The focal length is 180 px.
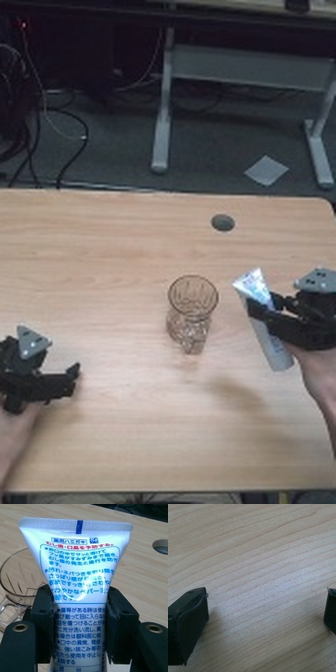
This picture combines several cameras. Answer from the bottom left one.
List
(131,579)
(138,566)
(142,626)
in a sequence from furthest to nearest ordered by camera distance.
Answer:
(138,566)
(131,579)
(142,626)

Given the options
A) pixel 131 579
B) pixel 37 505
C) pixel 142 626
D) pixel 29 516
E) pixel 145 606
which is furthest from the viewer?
pixel 37 505

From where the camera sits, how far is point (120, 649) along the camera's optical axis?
3.18 inches

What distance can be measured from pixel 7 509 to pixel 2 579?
40.3 centimetres

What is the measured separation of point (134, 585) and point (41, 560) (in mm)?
242

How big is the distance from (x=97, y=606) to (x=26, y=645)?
0.133 feet

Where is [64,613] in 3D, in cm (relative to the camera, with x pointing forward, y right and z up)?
(8.7, -1.0, -1.2)

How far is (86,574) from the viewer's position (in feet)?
0.299

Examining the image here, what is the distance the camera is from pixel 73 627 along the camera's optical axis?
0.086 m

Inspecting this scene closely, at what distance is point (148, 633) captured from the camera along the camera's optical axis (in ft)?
0.233

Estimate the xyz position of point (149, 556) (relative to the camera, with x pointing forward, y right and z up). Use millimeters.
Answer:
(356, 120, 58)

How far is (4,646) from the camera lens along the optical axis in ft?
0.191

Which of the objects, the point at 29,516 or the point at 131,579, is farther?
the point at 29,516

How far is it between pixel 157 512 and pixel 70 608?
6.264 ft

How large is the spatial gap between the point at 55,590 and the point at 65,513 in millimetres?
427

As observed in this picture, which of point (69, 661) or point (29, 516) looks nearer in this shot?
point (69, 661)

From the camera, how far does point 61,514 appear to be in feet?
1.535

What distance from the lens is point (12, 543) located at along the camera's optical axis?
0.390 meters

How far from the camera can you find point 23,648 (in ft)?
0.190

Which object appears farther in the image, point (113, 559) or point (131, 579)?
point (131, 579)

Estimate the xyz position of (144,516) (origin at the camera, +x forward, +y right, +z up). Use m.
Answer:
(1.705, 0.525, 0.636)

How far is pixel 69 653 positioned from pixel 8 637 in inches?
1.31

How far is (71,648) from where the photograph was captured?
0.086 m
